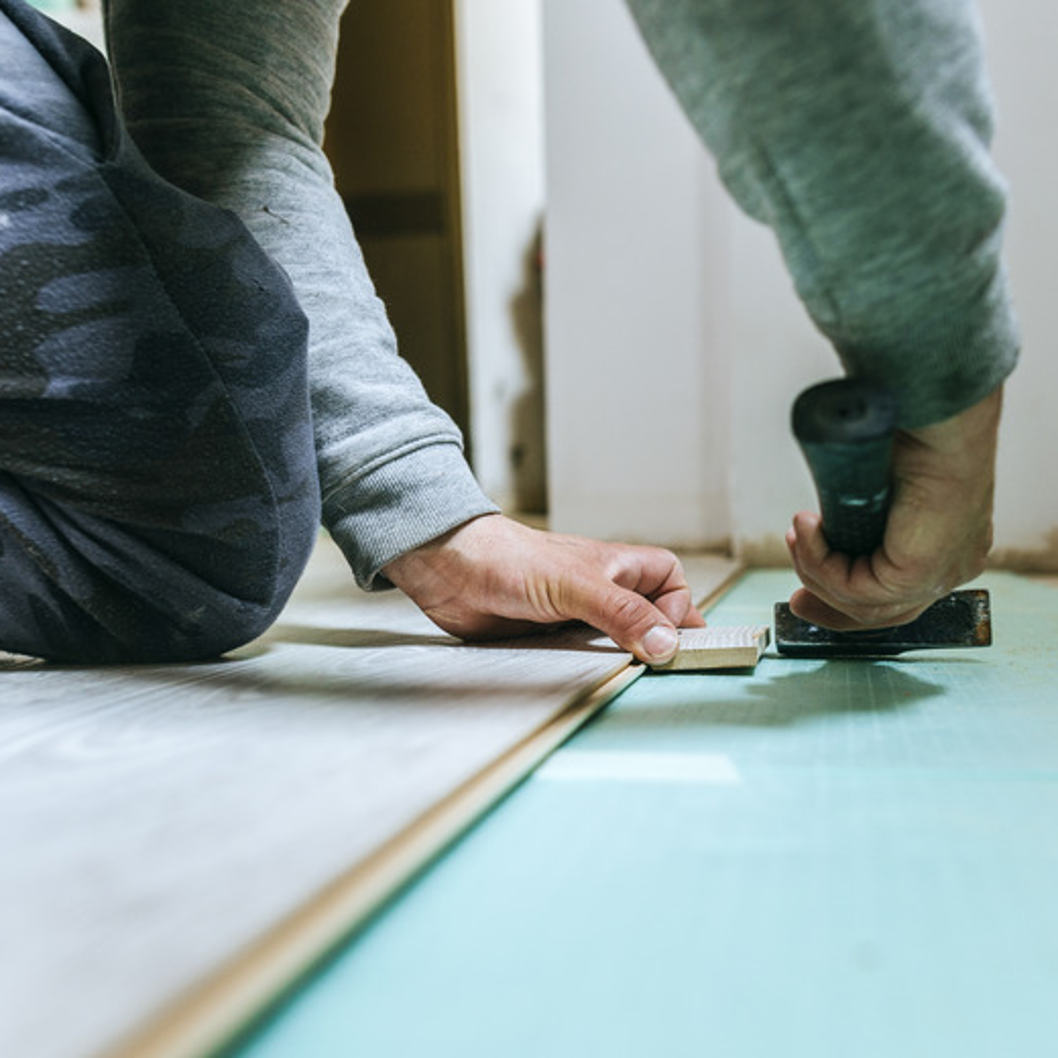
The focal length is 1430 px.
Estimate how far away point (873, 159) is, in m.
0.529
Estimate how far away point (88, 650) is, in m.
0.822
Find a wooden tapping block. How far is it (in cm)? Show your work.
Pixel: (719, 648)
Edge pixels: (652, 666), (768, 637)
Size in the image = sqrt((768 - 652)^2 + (666 - 637)^2) = 120 px
True size: about 6.9 cm
Distance from the camera = focal length * true size / size in the image = 1430 * 6.9 / 120 = 82.2 cm
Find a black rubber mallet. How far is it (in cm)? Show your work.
Pixel: (859, 523)
Edge pixels: (827, 383), (898, 652)
Size in the image = sqrt((898 - 827)^2 + (652 - 383)^2) = 278 px
True size: about 12.2 cm
Distance from the camera = focal length * true size / size in the image = 1430 * 12.2 / 278 = 62.8 cm
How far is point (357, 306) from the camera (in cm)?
90.3
